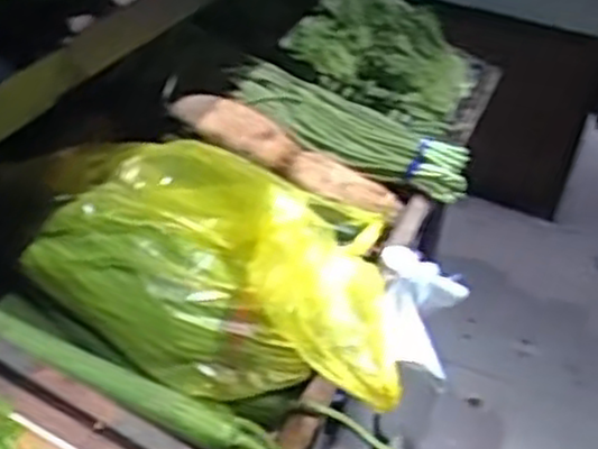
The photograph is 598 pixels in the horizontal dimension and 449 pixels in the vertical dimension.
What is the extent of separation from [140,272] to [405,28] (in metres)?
0.848

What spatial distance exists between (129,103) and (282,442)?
574 millimetres

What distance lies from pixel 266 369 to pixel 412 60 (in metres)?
0.783

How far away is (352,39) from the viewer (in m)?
1.468

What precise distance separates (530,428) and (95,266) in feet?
4.743

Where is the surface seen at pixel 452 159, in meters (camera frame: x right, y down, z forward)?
(0.238, -0.100, 1.312)

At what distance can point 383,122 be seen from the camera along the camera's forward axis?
136.6 centimetres

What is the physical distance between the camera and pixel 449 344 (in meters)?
2.143

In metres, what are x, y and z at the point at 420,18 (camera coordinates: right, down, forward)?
(0.224, -0.381, 1.565)

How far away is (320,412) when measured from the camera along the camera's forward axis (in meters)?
0.894

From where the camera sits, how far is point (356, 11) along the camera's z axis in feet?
4.942

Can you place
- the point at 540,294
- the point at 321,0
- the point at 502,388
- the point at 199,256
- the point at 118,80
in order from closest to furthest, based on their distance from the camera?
the point at 199,256, the point at 118,80, the point at 321,0, the point at 502,388, the point at 540,294

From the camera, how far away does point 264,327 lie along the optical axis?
845 millimetres

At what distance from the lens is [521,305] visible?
226.7 cm

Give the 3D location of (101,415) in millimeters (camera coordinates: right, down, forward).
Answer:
(-191, 185, 814)

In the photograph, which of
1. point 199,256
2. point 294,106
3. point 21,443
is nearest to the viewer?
point 21,443

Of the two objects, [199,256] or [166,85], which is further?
[166,85]

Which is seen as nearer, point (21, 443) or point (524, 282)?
point (21, 443)

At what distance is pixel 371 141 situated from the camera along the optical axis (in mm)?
1328

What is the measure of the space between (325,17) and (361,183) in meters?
0.376

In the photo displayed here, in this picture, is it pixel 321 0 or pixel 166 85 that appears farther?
pixel 321 0

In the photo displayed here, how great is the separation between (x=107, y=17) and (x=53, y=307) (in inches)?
15.85

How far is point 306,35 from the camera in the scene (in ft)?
4.694
